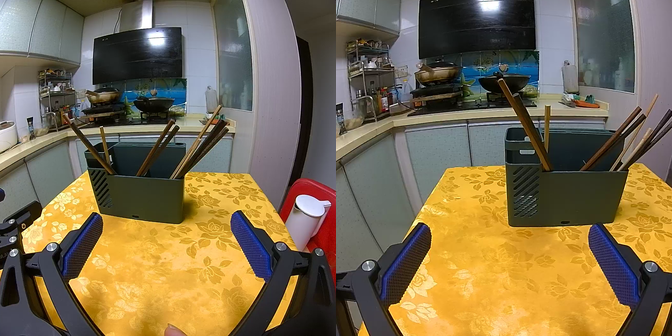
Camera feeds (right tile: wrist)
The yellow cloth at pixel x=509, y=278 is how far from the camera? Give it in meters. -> around 0.249 meters
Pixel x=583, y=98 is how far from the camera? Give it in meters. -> around 1.254 meters
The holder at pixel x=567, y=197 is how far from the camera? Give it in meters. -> around 0.311 meters
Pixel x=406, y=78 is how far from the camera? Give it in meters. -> around 1.331 meters
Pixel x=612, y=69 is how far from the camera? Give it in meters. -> around 0.848 meters
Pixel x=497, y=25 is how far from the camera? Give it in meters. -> around 1.101 meters
